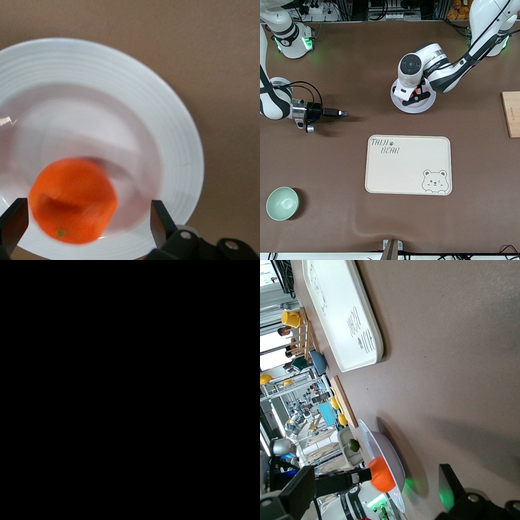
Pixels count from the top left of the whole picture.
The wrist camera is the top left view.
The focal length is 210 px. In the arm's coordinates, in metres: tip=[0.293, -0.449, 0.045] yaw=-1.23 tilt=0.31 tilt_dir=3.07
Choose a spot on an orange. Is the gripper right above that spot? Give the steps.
Orange: pixel (73, 200)
Spot straight below the gripper: (89, 211)
Offset right in the picture: about -0.009 m
Offset up in the picture: about 0.018 m
Picture right, in the arm's axes = (cos(yaw), sin(yaw)) = (cos(-1.23), sin(-1.23)) = (0.334, -0.942)
Picture up, in the arm's axes = (-sin(yaw), cos(yaw)) = (0.942, 0.334)
Move = offset right * picture right + offset up * picture up = -0.009 * (0.334, -0.942) + 0.018 * (0.942, 0.334) = (0.014, 0.014) m
New position = tip + move = (0.293, -0.449) + (0.014, 0.014) = (0.307, -0.435) m
Distance to move = sqrt(0.014^2 + 0.014^2) = 0.01980 m
Lined up (within 0.02 m)? 0.01980 < 0.02, so yes
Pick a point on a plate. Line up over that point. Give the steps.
Plate: pixel (166, 130)
Spot straight below the gripper: (89, 211)
Offset right in the picture: about 0.056 m
Offset up in the picture: about 0.062 m
Picture right, in the arm's axes = (cos(yaw), sin(yaw)) = (cos(-1.23), sin(-1.23)) = (0.334, -0.942)
Picture up, in the arm's axes = (-sin(yaw), cos(yaw)) = (0.942, 0.334)
Move = offset right * picture right + offset up * picture up = 0.056 * (0.334, -0.942) + 0.062 * (0.942, 0.334) = (0.077, -0.032) m
New position = tip + move = (0.293, -0.449) + (0.077, -0.032) = (0.370, -0.481) m
Distance to move = sqrt(0.077^2 + (-0.032)^2) = 0.083 m
Already lined up (within 0.02 m)? 0.083 >= 0.02, so no
